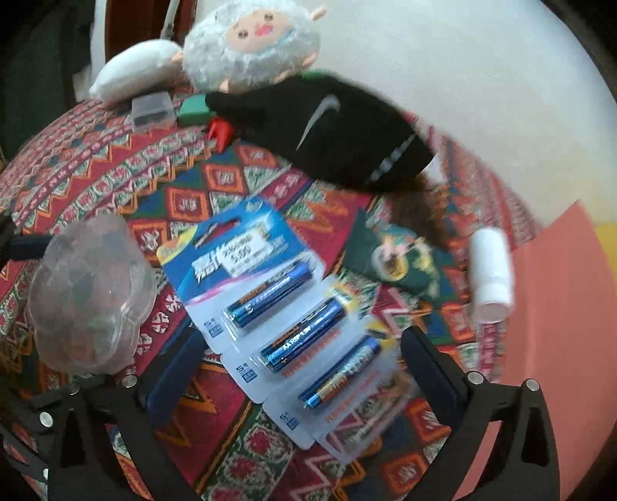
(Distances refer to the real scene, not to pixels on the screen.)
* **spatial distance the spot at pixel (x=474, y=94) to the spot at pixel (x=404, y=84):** 14.0 cm
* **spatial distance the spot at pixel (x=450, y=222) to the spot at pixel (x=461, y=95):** 33.5 cm
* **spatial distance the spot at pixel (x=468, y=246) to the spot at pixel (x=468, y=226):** 3.3 cm
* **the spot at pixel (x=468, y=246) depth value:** 23.7 cm
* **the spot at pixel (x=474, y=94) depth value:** 36.2 cm
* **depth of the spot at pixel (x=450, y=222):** 25.0 cm
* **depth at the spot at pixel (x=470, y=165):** 33.4 cm
